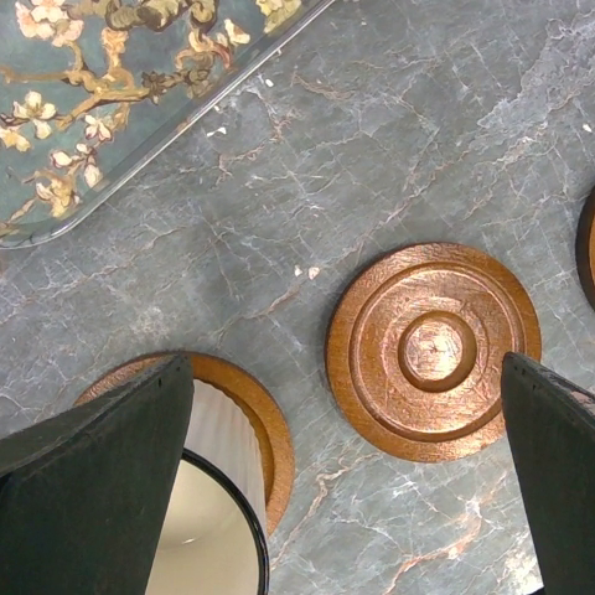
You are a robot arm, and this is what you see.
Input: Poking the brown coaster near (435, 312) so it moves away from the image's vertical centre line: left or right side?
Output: Left.
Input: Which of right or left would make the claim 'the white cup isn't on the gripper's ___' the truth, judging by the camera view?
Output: Right.
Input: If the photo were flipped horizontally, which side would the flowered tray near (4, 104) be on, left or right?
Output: Right.
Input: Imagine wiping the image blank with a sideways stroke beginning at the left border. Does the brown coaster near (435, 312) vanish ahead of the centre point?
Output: No.
